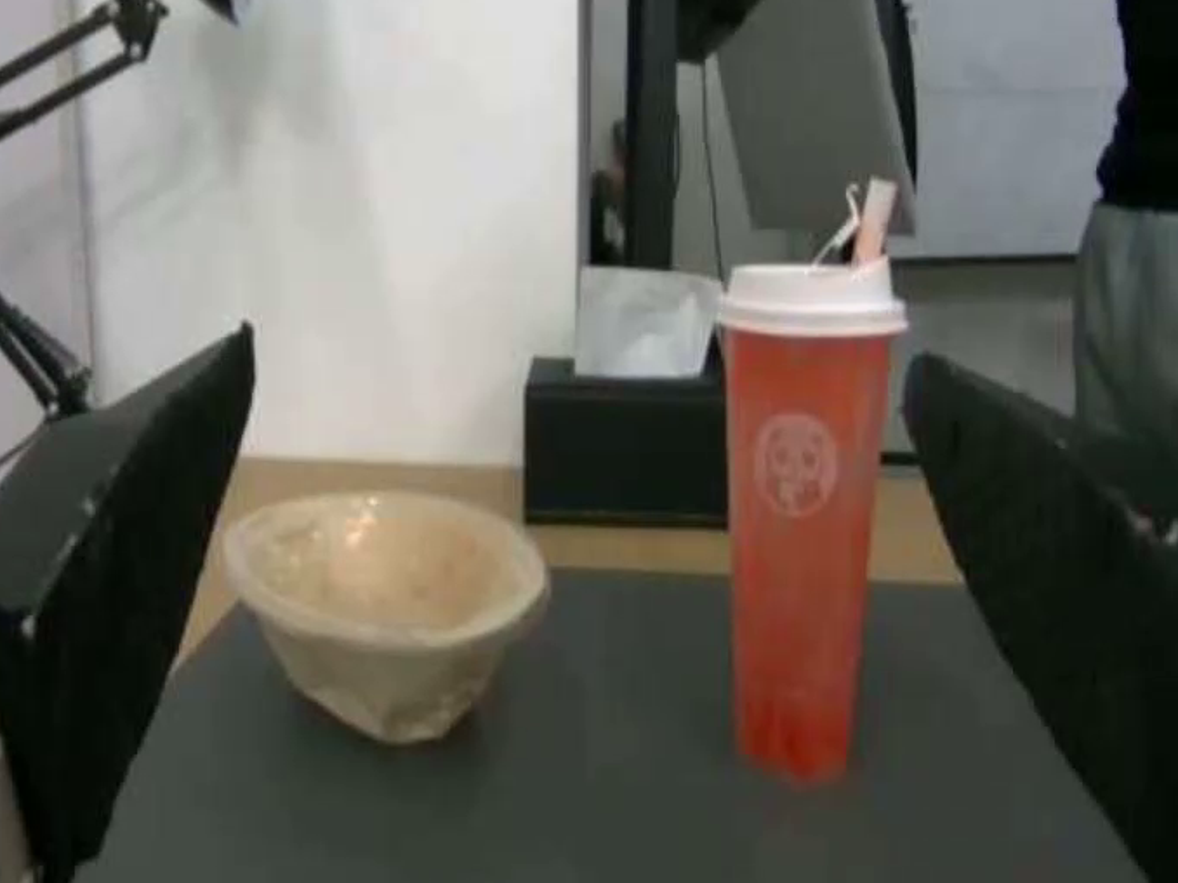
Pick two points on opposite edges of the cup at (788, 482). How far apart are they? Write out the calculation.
Real span ≈ 7.0 cm
Edges: (726, 485), (875, 479)
Span in the image = sqrt((875 - 726)^2 + (485 - 479)^2) = 149 px
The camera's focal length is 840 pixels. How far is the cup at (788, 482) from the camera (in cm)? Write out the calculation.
Depth = focal length * real span / span in the image = 840 * 7.0 / 149 = 39.5 cm
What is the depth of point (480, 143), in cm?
86.5
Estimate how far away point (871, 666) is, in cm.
51.2
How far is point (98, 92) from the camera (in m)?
0.91
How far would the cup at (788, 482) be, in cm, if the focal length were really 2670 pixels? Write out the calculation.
Depth = focal length * real span / span in the image = 2670 * 7.0 / 149 = 125.4 cm
